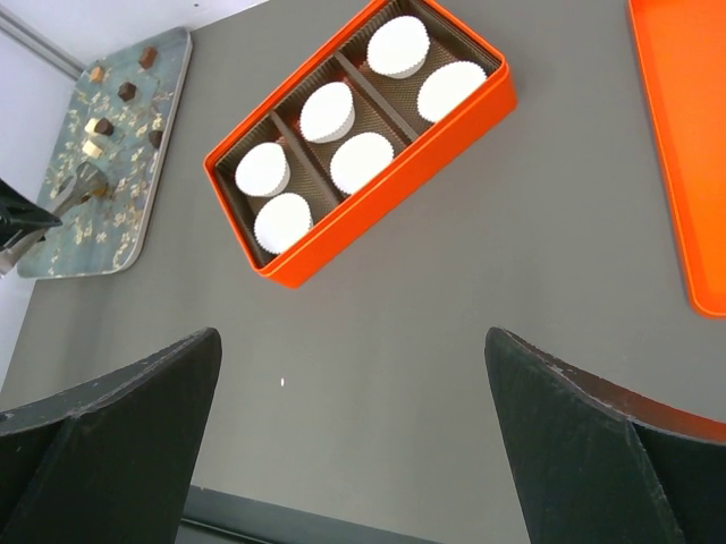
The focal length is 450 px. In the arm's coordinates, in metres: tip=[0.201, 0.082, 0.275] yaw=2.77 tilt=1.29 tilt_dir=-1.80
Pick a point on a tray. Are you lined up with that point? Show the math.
Tray: pixel (678, 34)
Where the gripper would land if lowered vertically: (495, 406)
Offset right in the image: about 0.200 m
Offset up in the image: about 0.312 m
Image right, in the arm's axes = (cos(yaw), sin(yaw)) = (cos(2.77), sin(2.77)) = (-0.932, 0.363)
Image up, in the arm's axes = (-sin(yaw), cos(yaw)) = (-0.363, -0.932)
Move = offset right * image right + offset up * image up = 0.200 * (-0.932, 0.363) + 0.312 * (-0.363, -0.932) = (-0.300, -0.218) m
Goal = tip + move = (0.201, 0.082) + (-0.300, -0.218) = (-0.099, -0.136) m
Length of the move = sqrt((-0.300)^2 + (-0.218)^2) = 0.371 m
Lined up (within 0.02 m)? 0.371 >= 0.02, so no
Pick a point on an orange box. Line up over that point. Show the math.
Orange box: pixel (424, 146)
Where the gripper would land if lowered vertically: (495, 406)
Offset right in the image: about -0.029 m
Offset up in the image: about 0.234 m
Image right, in the arm's axes = (cos(yaw), sin(yaw)) = (cos(2.77), sin(2.77)) = (-0.932, 0.363)
Image up, in the arm's axes = (-sin(yaw), cos(yaw)) = (-0.363, -0.932)
Move = offset right * image right + offset up * image up = -0.029 * (-0.932, 0.363) + 0.234 * (-0.363, -0.932) = (-0.058, -0.229) m
Goal = tip + move = (0.201, 0.082) + (-0.058, -0.229) = (0.143, -0.147) m
Length of the move = sqrt((-0.058)^2 + (-0.229)^2) = 0.236 m
Lined up before the move (within 0.02 m)? 0.236 >= 0.02, so no
